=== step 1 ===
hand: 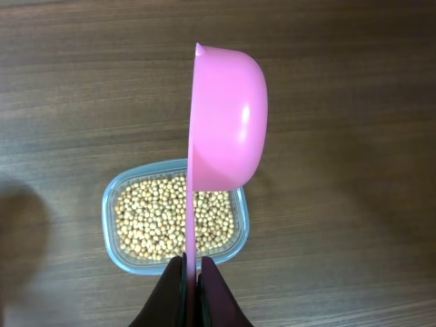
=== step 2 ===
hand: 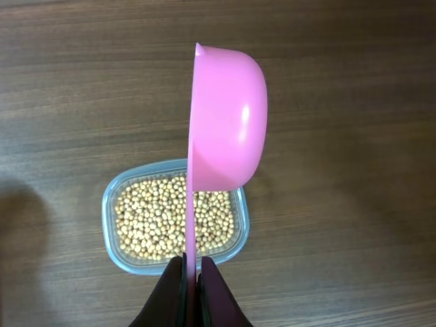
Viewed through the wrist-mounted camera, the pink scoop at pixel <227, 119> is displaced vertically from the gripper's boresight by 39 millimeters up.
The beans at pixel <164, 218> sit 252 millimeters from the gripper's fingertips.
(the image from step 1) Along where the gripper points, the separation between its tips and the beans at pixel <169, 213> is 218 millimeters.
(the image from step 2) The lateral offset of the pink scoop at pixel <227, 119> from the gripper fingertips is 13 millimeters right.
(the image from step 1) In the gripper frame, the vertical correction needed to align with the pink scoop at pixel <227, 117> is 40 millimeters up.
